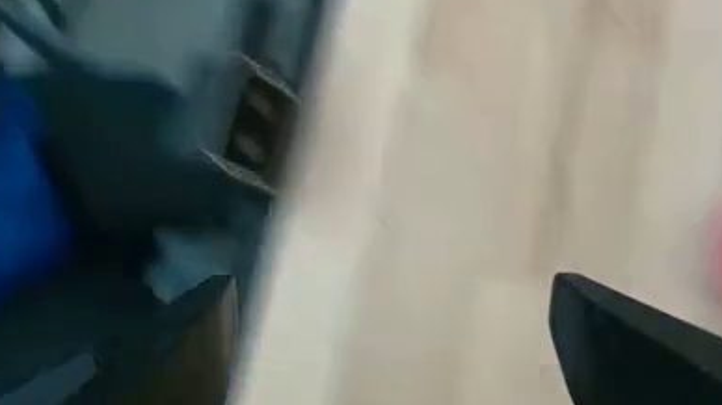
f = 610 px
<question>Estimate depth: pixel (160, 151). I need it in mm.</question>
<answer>707 mm</answer>
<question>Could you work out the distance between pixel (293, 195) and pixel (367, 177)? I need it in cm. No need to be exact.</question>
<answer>4 cm</answer>
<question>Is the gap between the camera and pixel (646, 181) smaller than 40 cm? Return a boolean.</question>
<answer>true</answer>
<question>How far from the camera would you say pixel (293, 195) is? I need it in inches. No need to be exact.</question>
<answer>10 in</answer>
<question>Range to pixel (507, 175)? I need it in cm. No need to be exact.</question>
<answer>22 cm</answer>
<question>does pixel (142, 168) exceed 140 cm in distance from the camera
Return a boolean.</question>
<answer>false</answer>
